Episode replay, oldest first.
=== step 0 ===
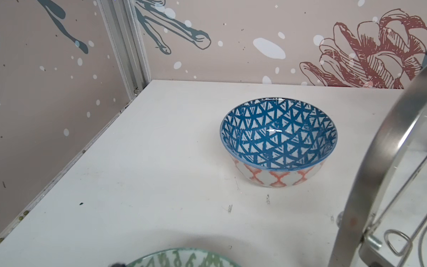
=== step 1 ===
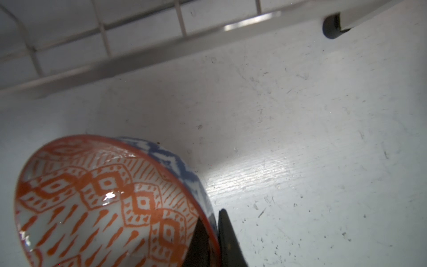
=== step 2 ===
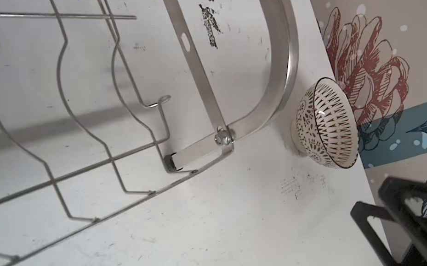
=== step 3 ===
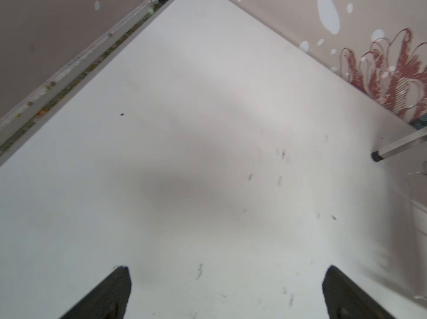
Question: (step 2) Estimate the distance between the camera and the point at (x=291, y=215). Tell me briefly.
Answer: Estimated at 0.372m.

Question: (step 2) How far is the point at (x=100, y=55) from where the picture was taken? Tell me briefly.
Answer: About 0.265m.

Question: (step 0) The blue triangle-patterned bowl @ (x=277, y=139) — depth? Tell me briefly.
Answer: Approximately 0.285m.

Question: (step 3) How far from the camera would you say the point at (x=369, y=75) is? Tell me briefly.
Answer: Maybe 0.377m.

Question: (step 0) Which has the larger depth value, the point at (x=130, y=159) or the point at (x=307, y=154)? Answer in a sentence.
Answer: The point at (x=130, y=159) is more distant.

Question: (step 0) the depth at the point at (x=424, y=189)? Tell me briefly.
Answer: Somewhere near 0.223m.

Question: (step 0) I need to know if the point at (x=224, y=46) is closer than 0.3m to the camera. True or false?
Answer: false

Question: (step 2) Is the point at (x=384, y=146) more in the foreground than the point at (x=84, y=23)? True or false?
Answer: false

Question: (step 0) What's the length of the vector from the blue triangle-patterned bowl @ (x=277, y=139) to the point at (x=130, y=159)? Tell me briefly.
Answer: Best guess: 0.184m.

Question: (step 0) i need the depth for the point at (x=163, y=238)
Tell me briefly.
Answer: Roughly 0.223m.

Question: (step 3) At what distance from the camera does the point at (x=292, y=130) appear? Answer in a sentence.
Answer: It's 0.278m away.

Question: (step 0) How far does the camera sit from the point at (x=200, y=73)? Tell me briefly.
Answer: Somewhere near 0.504m.

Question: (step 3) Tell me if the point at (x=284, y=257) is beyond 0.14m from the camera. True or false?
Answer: true

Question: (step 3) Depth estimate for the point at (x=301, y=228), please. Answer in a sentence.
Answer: Its depth is about 0.226m.

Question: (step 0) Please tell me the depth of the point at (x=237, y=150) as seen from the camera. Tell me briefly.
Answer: 0.267m from the camera.

